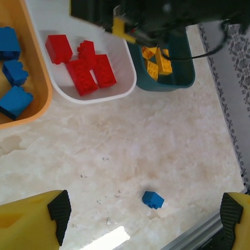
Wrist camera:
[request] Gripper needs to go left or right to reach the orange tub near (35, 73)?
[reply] left
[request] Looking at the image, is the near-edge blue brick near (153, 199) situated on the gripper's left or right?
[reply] right
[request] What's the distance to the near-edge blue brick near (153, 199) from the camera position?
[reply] 0.407 meters
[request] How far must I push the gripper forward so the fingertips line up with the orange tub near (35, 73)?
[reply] 0.256 meters
